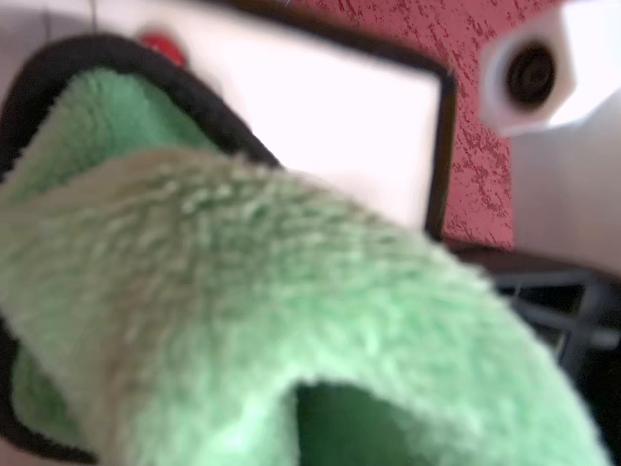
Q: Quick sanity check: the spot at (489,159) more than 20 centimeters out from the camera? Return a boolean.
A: true
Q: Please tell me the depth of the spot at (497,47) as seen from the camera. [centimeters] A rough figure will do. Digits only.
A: 12
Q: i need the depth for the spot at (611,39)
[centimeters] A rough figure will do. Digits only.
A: 11
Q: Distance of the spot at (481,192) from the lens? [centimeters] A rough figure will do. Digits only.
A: 57
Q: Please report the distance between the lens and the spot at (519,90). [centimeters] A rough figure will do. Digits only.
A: 12
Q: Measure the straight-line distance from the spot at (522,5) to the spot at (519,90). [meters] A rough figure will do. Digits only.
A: 0.46
